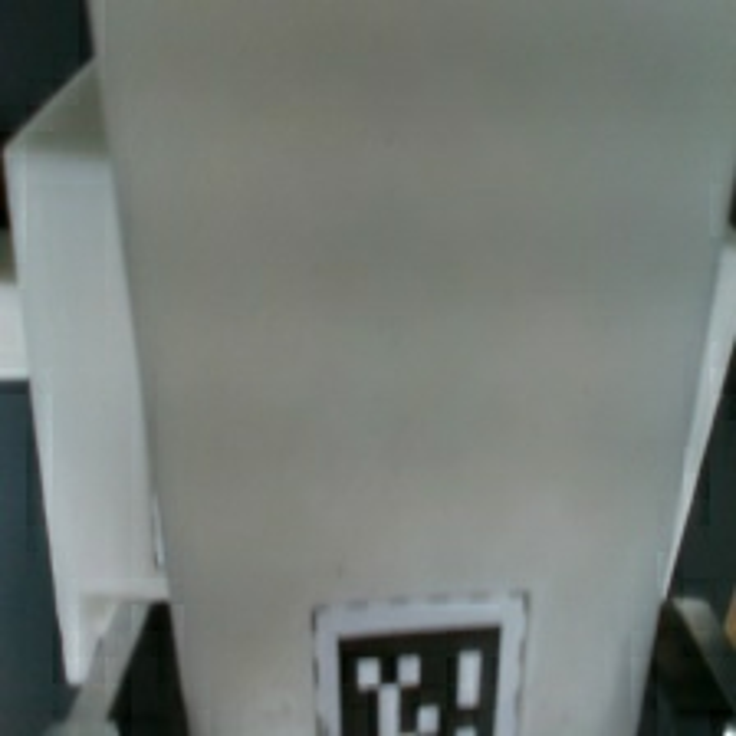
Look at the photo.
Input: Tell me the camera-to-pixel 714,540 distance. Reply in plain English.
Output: The camera is 28.8 centimeters from pixel 714,540.
